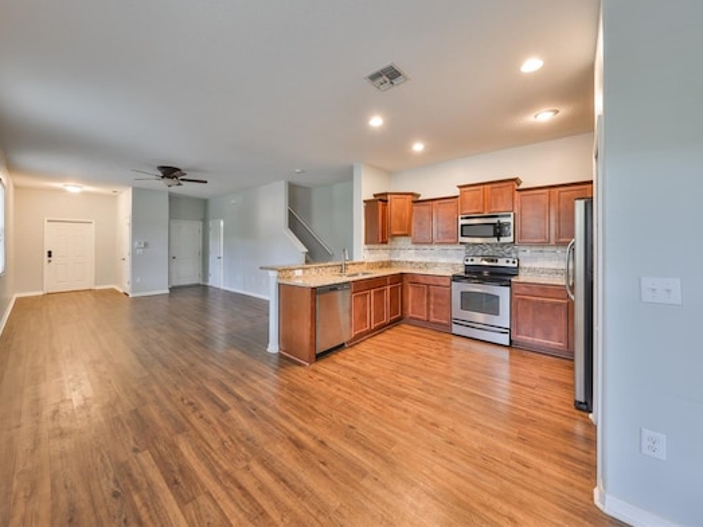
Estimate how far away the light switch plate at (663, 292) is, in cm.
142.9
